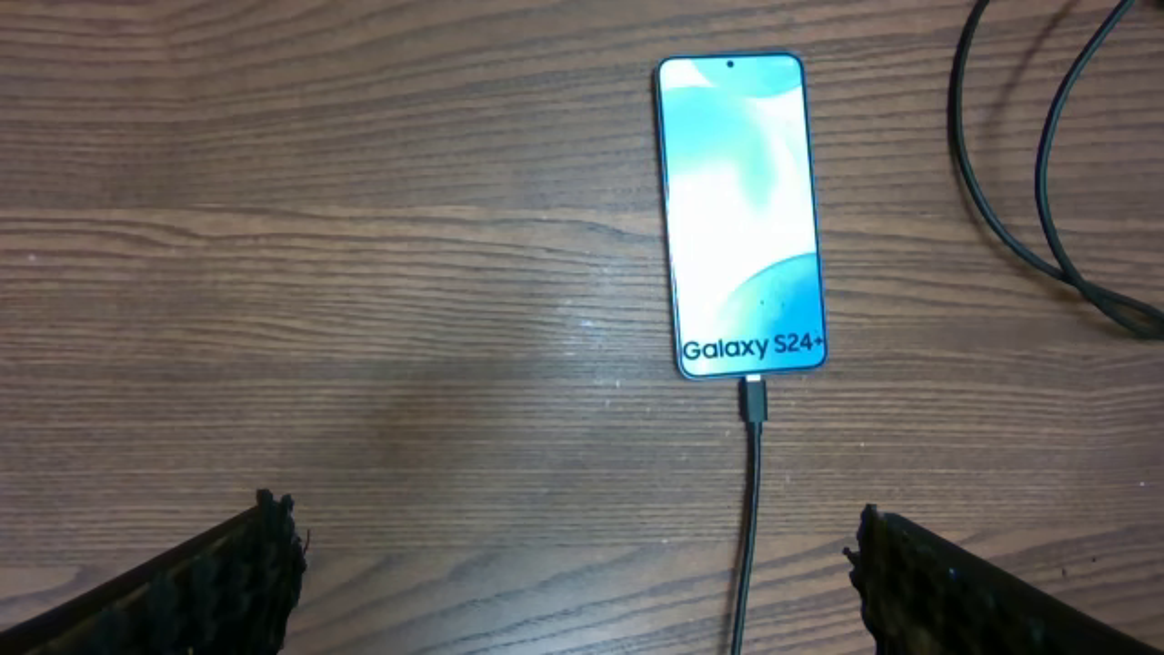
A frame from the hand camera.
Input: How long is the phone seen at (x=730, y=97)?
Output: 6.2 inches
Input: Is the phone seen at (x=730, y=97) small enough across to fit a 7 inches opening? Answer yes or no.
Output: yes
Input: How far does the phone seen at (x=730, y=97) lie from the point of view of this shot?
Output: 11.4 inches
